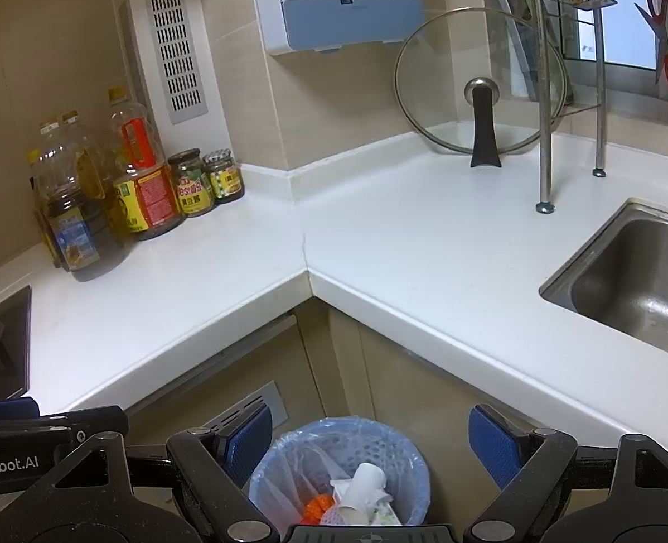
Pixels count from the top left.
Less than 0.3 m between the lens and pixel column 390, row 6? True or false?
false
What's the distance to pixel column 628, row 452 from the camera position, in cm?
6.6 cm
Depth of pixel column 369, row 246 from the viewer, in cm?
52.8 cm
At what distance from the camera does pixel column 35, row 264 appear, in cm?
74.7 cm
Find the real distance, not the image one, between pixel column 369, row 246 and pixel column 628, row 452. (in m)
0.468 m
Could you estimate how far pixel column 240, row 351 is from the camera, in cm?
49.9 cm
